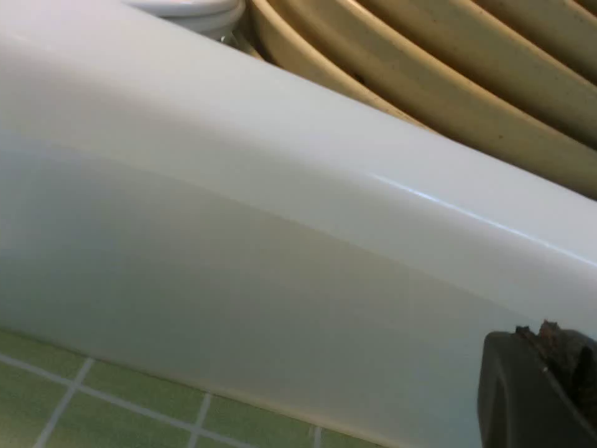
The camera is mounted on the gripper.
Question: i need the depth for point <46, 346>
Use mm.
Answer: 212 millimeters

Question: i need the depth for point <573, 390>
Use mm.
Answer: 91 millimeters

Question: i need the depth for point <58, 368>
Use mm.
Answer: 210 millimeters

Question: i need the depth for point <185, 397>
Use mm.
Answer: 216 millimeters

